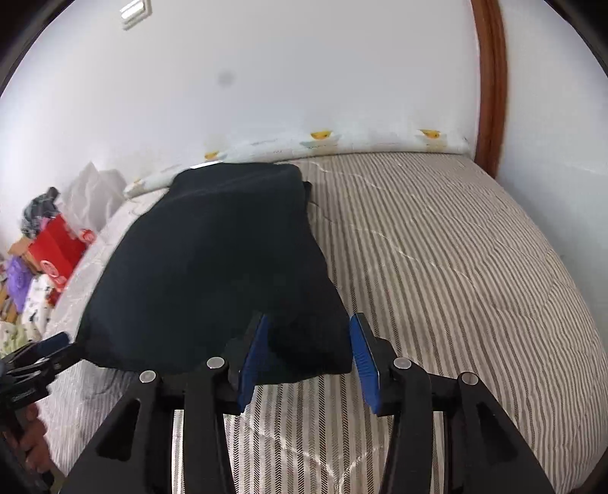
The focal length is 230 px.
Q: Given the dark navy garment near column 213, row 274 and the striped quilted bed near column 456, row 274, return the one farther from the camera.
A: Of the dark navy garment near column 213, row 274 and the striped quilted bed near column 456, row 274, the one farther from the camera is the striped quilted bed.
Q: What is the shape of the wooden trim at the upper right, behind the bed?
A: A narrow, slightly curved vertical strip
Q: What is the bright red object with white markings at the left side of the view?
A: It appears to be a red bag with white printing on it.
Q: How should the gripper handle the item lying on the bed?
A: It should pinch the fabric gently at an edge and lift it slowly, so that it does not snag or drag the bedding.
